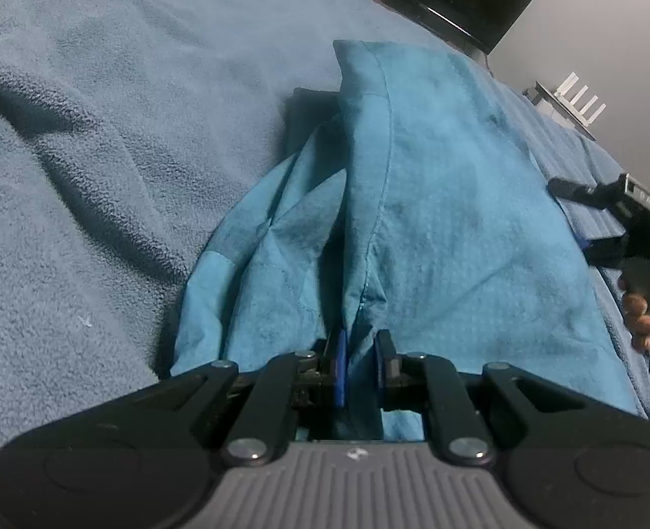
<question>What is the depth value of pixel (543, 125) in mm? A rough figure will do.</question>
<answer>833 millimetres</answer>
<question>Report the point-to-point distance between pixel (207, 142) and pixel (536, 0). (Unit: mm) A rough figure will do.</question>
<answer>2026 millimetres</answer>
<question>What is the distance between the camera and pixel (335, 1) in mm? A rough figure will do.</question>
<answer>630 millimetres</answer>
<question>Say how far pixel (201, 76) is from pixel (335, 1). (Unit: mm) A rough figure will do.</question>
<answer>525 millimetres</answer>
